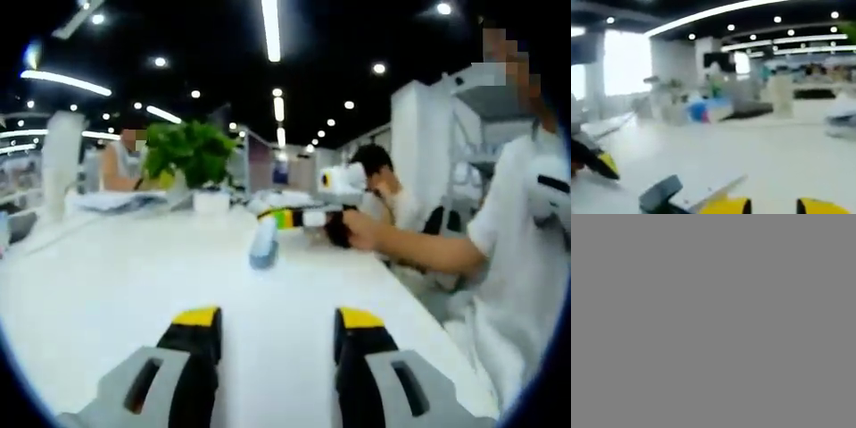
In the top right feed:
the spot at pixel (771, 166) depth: 26 cm
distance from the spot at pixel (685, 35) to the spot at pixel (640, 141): 593 cm
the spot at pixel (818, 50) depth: 452 cm
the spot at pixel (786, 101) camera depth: 57 cm
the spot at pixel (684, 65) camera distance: 617 cm
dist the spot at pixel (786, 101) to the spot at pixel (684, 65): 585 cm
